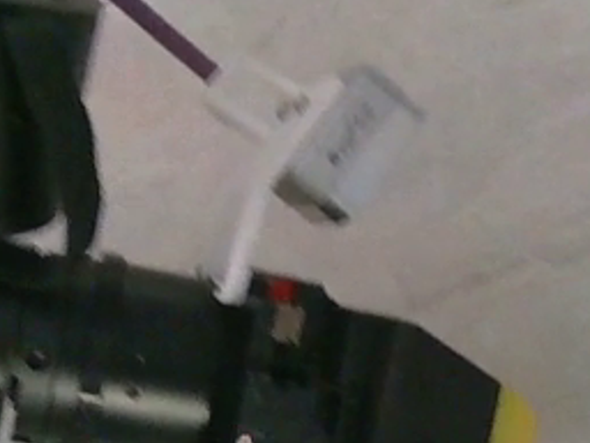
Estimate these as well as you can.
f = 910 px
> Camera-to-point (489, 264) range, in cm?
37.1 centimeters
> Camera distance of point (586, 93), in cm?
38.8 centimeters
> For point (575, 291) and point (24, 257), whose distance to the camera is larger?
point (575, 291)
